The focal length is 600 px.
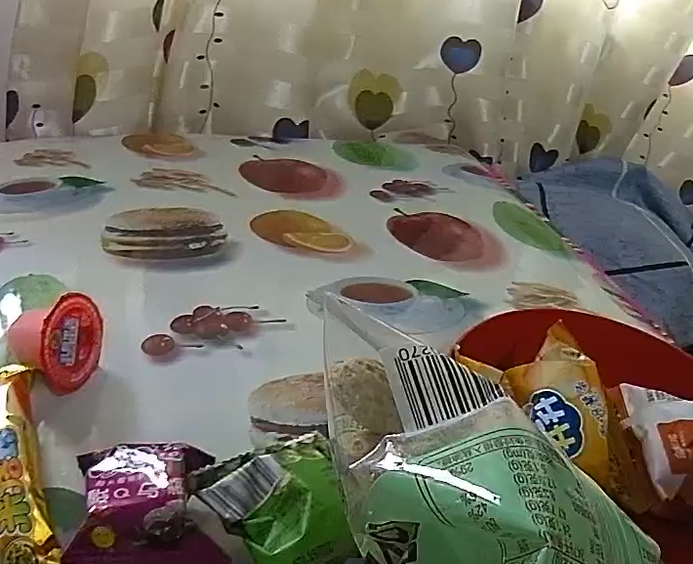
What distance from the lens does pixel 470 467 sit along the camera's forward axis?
0.274 ft

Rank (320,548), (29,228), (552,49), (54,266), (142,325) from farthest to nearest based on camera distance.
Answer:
(552,49)
(29,228)
(54,266)
(142,325)
(320,548)

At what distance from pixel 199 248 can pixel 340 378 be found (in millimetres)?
333

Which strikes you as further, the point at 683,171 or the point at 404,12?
the point at 683,171

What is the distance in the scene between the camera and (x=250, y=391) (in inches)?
12.07

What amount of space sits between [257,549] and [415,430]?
5.14 inches

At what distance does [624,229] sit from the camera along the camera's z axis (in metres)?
0.69

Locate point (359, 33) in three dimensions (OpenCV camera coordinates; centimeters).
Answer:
(0.1, -29.4, 67.0)

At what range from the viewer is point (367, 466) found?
9.1 cm

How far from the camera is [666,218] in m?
0.83

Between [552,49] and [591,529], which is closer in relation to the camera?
[591,529]

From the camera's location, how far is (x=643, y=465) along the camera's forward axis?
242 mm

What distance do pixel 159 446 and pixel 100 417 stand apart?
67 millimetres

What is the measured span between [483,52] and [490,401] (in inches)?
25.11

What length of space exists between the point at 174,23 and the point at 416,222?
13.01 inches

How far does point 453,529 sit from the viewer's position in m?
0.08

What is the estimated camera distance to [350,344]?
0.357 feet

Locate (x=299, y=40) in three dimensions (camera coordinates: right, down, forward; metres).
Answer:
(-0.061, -0.257, 0.604)

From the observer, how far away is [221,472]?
0.736 ft

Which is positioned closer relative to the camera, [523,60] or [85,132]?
[85,132]

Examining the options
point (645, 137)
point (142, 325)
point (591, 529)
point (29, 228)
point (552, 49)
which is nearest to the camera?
point (591, 529)

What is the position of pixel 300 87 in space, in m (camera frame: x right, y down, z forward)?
(-0.059, -0.217, 0.647)

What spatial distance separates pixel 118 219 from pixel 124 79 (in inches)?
8.50
